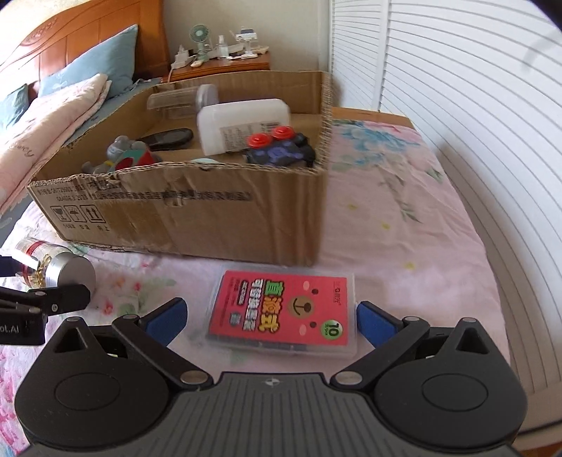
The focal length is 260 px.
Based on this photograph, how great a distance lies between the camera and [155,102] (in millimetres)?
290

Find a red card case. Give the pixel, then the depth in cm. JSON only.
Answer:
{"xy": [281, 313], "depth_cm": 14.6}

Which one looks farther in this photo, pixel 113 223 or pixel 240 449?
pixel 113 223

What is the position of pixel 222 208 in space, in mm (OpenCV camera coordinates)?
(-27, -17, 139)

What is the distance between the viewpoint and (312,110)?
1.030ft

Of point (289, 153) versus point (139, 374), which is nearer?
point (139, 374)

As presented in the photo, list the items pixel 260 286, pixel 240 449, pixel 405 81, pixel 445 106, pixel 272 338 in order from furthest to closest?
pixel 405 81 → pixel 445 106 → pixel 260 286 → pixel 272 338 → pixel 240 449

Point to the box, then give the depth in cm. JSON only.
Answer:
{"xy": [197, 218], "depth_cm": 14.9}

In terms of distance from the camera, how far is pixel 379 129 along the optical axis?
0.304 metres

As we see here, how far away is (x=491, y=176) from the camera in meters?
0.270

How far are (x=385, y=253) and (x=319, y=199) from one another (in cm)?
8.1

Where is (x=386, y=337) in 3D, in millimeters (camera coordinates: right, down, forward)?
(47, 40, 97)

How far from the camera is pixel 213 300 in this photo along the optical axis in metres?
0.158

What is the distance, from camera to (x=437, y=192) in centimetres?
21.5

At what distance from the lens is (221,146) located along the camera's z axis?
22.8 centimetres

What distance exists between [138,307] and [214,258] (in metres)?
0.066

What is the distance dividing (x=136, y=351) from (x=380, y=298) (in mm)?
140

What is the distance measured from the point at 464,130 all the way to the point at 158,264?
45.6cm

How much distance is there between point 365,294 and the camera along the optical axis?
0.157 metres
